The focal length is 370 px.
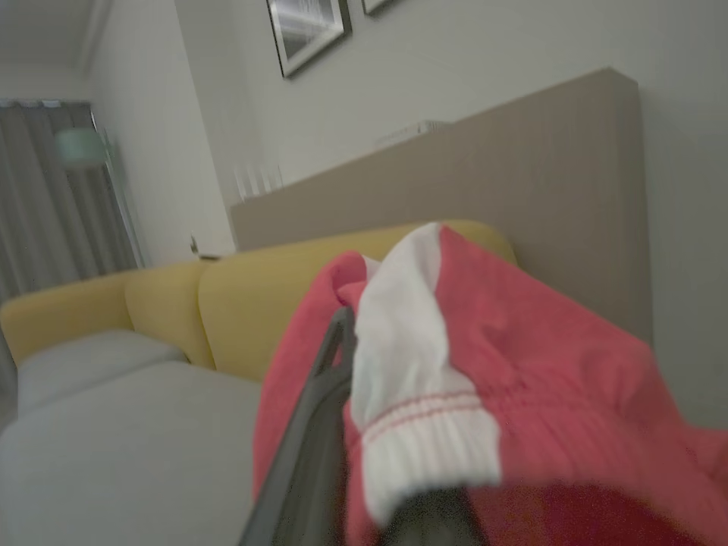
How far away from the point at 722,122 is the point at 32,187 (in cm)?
369.7

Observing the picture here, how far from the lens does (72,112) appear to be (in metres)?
2.85

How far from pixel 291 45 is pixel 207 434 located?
144.0 centimetres

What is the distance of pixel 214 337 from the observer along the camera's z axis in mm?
1346

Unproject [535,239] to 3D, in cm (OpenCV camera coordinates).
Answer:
(35.2, -6.9, 76.9)

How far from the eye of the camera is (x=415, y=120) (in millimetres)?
1209

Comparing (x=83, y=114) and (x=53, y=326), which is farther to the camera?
(x=83, y=114)

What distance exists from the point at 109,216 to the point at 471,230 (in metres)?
3.25

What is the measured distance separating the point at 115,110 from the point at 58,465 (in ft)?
8.68

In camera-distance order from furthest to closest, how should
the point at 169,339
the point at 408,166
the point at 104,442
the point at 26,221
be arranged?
the point at 26,221 → the point at 169,339 → the point at 408,166 → the point at 104,442

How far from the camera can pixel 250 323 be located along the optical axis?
3.588ft

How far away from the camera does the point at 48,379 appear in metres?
1.33

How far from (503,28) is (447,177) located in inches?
17.66

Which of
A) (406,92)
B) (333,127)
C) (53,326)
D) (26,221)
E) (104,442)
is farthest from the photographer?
(26,221)

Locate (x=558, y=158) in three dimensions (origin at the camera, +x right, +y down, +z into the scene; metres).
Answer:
(0.370, -0.219, 0.713)

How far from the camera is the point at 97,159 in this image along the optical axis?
251.7 cm

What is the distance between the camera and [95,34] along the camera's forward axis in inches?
92.45

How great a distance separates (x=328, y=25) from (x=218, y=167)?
0.75 meters

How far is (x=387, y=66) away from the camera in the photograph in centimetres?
123.3

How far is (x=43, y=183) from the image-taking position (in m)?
2.68

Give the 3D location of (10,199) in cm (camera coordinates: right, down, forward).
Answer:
(-252.7, -53.3, 253.0)

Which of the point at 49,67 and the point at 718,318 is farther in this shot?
the point at 49,67

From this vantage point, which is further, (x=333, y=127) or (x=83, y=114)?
(x=83, y=114)
